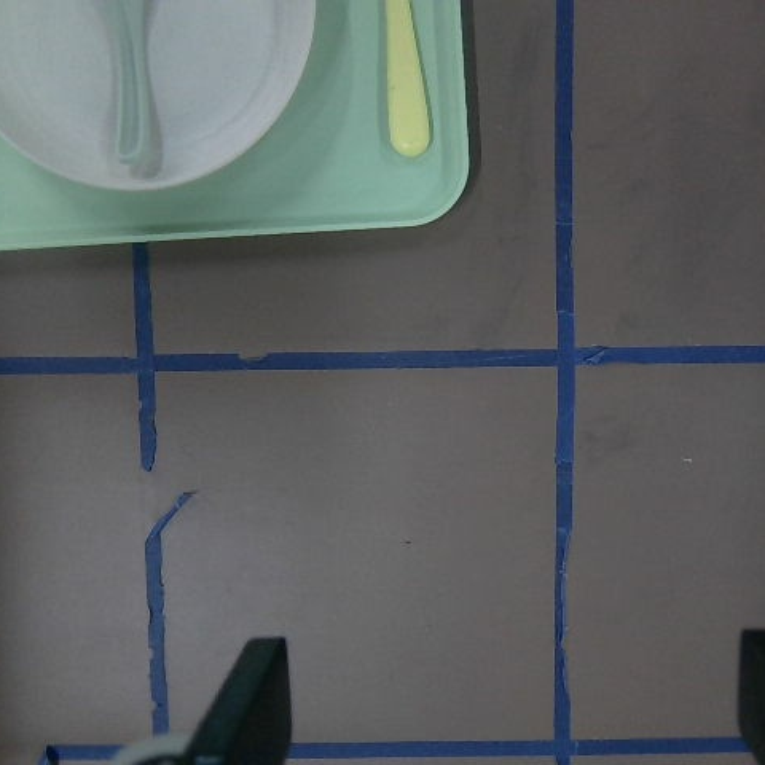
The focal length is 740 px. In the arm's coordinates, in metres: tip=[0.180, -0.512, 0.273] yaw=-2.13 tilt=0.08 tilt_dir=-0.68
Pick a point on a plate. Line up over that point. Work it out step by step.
Plate: pixel (34, 62)
Where the gripper would land: (474, 473)
Gap right in the picture ≈ -0.240 m
Gap up in the picture ≈ 0.236 m
Picture right, in the arm's axes = (cos(yaw), sin(yaw)) = (cos(-2.13), sin(-2.13)) = (-0.531, -0.848)
Picture up, in the arm's axes = (-sin(yaw), cos(yaw)) = (0.848, -0.531)
Move = gap right * picture right + gap up * picture up = -0.240 * (-0.531, -0.848) + 0.236 * (0.848, -0.531) = (0.328, 0.078) m
Goal = tip + move = (0.180, -0.512) + (0.328, 0.078) = (0.508, -0.434) m
Distance to move = sqrt(0.328^2 + 0.078^2) = 0.337 m
Lined up to begin with (within 0.02 m)? 0.337 >= 0.02, so no
